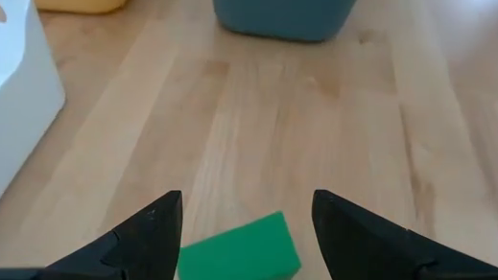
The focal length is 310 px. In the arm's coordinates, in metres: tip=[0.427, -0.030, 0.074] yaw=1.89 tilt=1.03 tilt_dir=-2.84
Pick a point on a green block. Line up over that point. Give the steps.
Green block: at (243, 260)
Where the gripper would land: (232, 268)
Offset right in the image ≈ 0.005 m
Offset up in the image ≈ 0.003 m
Image right, in the arm's axes = (cos(yaw), sin(yaw)) = (cos(1.89), sin(1.89)) = (-0.314, 0.949)
Image up, in the arm's axes = (-sin(yaw), cos(yaw)) = (-0.949, -0.314)
Move = offset right * image right + offset up * image up = 0.005 * (-0.314, 0.949) + 0.003 * (-0.949, -0.314) = (-0.004, 0.004) m
Target = tip + move = (0.427, -0.030) + (-0.004, 0.004) = (0.423, -0.026) m
Length of the move = sqrt((-0.004)^2 + 0.004^2) = 0.006 m
Lined up already (within 0.02 m)? 0.006 < 0.02, so yes
